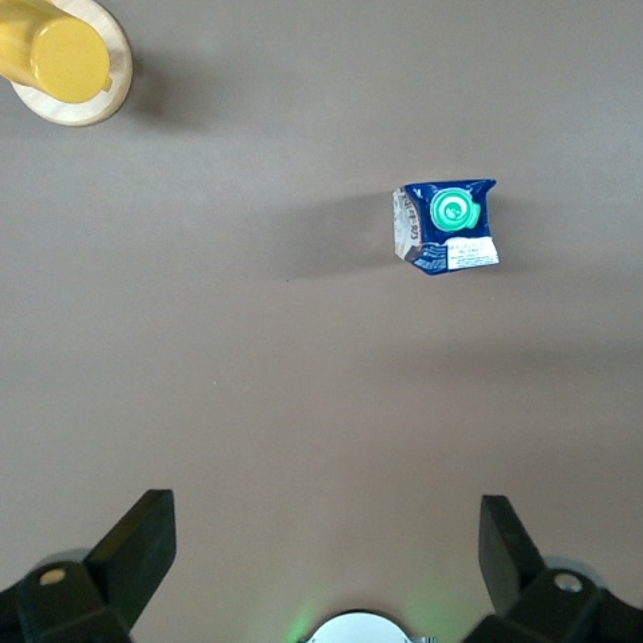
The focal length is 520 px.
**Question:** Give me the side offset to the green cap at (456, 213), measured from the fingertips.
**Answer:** 8.3 cm to the right

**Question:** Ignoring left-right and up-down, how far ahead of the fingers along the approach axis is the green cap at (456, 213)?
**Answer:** 24.3 cm

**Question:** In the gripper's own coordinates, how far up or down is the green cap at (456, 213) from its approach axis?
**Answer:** 12.8 cm up

